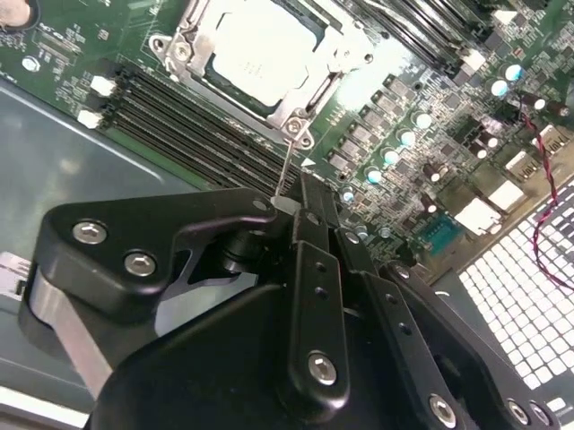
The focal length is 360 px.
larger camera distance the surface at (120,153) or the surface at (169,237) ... the surface at (120,153)
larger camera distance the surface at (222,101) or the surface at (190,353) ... the surface at (222,101)
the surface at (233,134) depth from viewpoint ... 209 mm
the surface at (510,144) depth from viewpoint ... 209 mm
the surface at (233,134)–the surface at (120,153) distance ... 68 mm
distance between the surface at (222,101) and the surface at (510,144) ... 171 mm
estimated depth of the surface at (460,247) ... 225 mm
